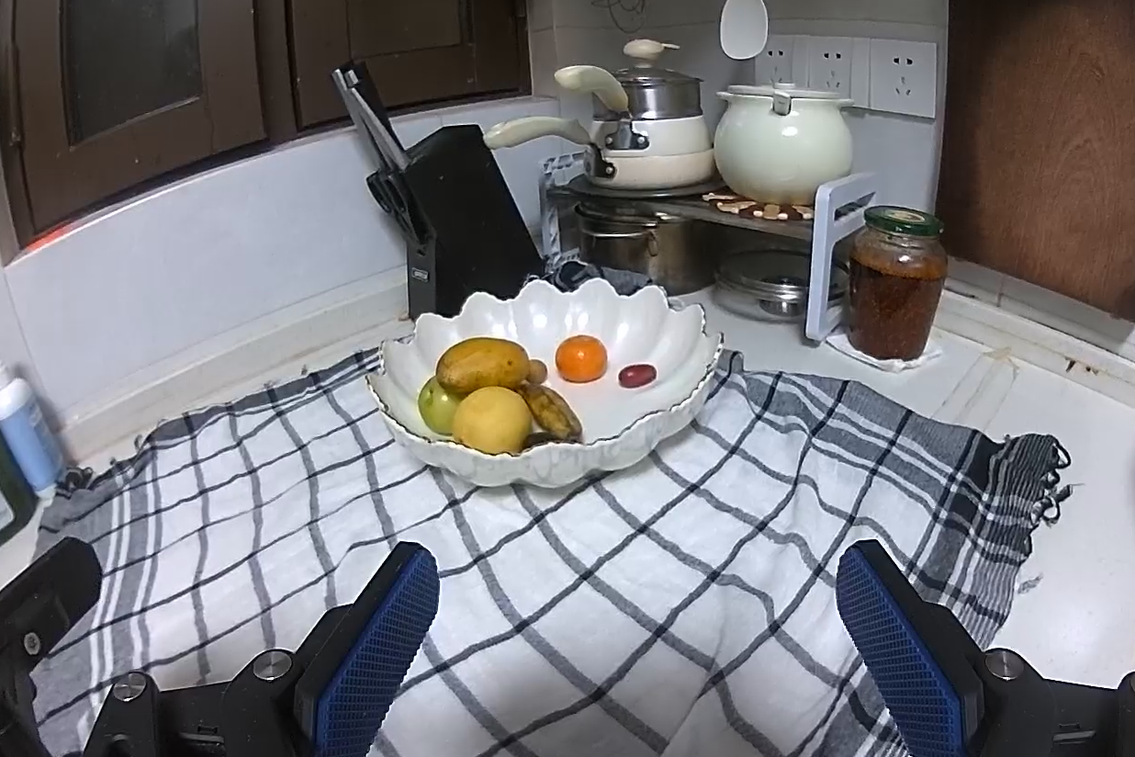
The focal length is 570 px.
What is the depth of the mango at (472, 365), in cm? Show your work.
True size ≈ 7.2 cm
Opposite edges: (435, 372), (527, 357)
Size in the image = √((527 − 435)² + (372 − 357)²) = 93 px
Distance from the camera = focal length × true size / size in the image = 570 × 7.2 / 93 = 44.1 cm
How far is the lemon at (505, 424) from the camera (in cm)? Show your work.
True size ≈ 5.5 cm
Opposite edges: (458, 408), (531, 433)
Size in the image = √((531 − 458)² + (433 − 408)²) = 77 px
Distance from the camera = focal length × true size / size in the image = 570 × 5.5 / 77 = 40.7 cm
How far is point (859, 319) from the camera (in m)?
0.55
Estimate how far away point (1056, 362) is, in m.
0.51
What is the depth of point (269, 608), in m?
0.29
